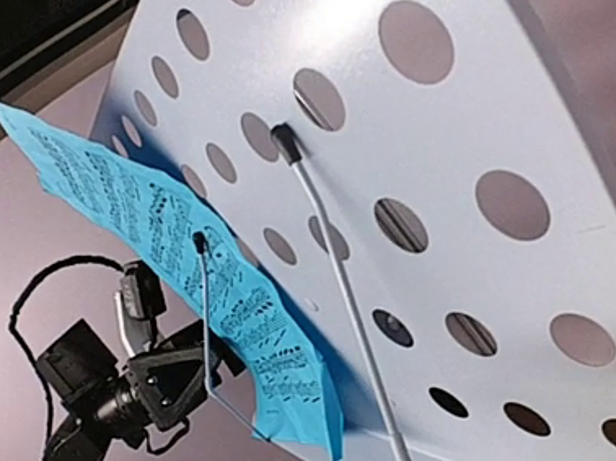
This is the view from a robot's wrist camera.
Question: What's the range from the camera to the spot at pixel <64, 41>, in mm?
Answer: Roughly 2810 millimetres

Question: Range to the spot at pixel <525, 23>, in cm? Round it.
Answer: Roughly 9 centimetres

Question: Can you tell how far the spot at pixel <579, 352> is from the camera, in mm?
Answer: Roughly 133 millimetres

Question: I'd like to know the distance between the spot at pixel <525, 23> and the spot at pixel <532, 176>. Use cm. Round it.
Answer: Roughly 3 centimetres

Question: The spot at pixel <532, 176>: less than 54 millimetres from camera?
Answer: Nope

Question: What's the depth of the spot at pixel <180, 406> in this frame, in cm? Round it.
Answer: Roughly 44 centimetres

